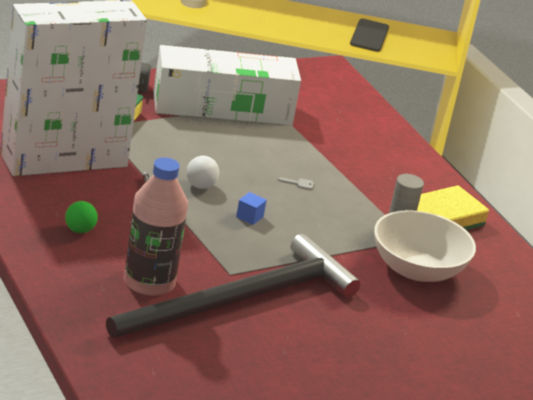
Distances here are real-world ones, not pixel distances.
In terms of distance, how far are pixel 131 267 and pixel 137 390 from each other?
0.658 ft

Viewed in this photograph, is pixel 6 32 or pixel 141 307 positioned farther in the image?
pixel 6 32

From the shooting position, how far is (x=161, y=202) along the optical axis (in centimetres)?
190.3

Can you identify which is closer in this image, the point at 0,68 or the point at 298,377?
the point at 298,377

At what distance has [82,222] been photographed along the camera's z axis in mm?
2030

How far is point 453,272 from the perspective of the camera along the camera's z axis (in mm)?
2053

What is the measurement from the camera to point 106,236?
2057 millimetres

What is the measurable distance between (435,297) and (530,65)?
8.434 ft

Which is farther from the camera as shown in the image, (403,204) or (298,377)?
(403,204)

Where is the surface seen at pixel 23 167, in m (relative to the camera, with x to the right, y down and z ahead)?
(-0.319, -0.042, 2.143)

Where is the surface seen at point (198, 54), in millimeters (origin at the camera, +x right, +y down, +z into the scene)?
(-98, -211, 2364)

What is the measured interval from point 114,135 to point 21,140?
0.13 metres

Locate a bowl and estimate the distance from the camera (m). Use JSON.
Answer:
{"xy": [423, 245], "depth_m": 2.142}

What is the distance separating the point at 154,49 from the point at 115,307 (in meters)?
2.37

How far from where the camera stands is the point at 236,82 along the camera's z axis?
2.34 meters

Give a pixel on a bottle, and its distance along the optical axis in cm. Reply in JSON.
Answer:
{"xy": [156, 232], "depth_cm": 191.6}

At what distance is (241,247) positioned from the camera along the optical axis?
2.08 meters

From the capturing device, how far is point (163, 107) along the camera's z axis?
2.35 m

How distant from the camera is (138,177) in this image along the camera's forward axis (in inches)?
86.32
